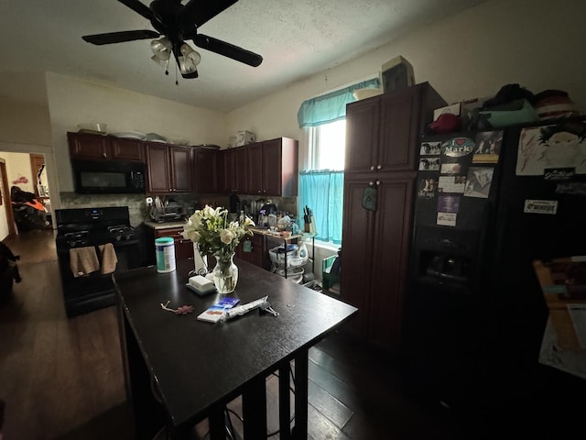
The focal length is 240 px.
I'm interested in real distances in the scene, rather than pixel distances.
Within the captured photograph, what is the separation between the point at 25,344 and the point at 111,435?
5.14 ft

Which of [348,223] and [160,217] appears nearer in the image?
[348,223]

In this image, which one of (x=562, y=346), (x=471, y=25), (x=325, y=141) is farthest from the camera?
(x=325, y=141)

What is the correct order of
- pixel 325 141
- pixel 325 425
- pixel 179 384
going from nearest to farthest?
pixel 179 384
pixel 325 425
pixel 325 141

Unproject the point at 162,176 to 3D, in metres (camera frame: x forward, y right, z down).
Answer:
(3.58, -1.98, -0.66)

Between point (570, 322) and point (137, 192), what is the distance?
14.1 feet

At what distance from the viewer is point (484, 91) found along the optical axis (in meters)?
1.84

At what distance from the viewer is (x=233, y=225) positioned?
1215 millimetres

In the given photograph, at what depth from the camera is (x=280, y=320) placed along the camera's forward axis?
1006mm

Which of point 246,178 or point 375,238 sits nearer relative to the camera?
point 375,238

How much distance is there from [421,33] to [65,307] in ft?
14.8

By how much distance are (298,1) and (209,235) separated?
6.26 ft

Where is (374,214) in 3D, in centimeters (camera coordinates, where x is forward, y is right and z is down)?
(193, 67, -4)

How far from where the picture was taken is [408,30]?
2.13m

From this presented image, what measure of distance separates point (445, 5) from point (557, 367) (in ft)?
8.07

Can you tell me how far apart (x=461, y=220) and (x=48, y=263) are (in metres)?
6.21

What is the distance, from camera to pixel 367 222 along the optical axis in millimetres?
1980

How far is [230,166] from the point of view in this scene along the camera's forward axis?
13.1ft

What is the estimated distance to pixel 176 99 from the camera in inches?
151

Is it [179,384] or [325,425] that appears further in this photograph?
[325,425]

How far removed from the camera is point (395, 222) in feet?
5.95

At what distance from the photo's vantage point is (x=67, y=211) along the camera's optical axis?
275cm

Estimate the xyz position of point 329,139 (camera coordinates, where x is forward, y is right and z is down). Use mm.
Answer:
(2955, 454, -1007)
